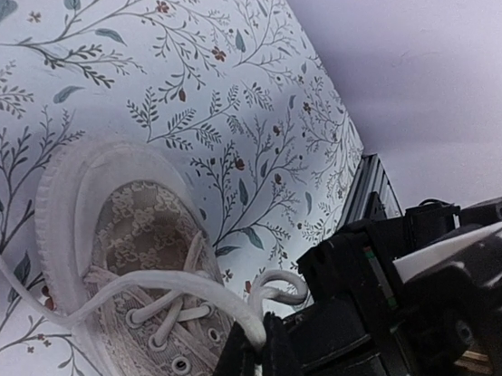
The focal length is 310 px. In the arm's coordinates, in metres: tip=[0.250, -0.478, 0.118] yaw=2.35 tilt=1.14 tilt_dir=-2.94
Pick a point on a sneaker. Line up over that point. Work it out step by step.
Sneaker: pixel (138, 292)
Spot straight below the gripper: (258, 328)
Error right in the image ≈ -0.014 m
Error up in the image ≈ 0.011 m
Image right, in the arm's axes = (cos(yaw), sin(yaw)) = (cos(2.35), sin(2.35)) = (-0.703, 0.711)
Image up, in the arm's axes = (-sin(yaw), cos(yaw)) = (-0.711, -0.703)
Move = error right × image right + error up × image up = -0.014 × (-0.703, 0.711) + 0.011 × (-0.711, -0.703) = (0.002, -0.018) m
Goal = tip + move = (0.250, -0.478) + (0.002, -0.018) = (0.252, -0.496) m
Length of the move = √(0.002² + (-0.018)²) = 0.018 m
Lined up already (within 0.02 m)? 0.018 < 0.02, so yes
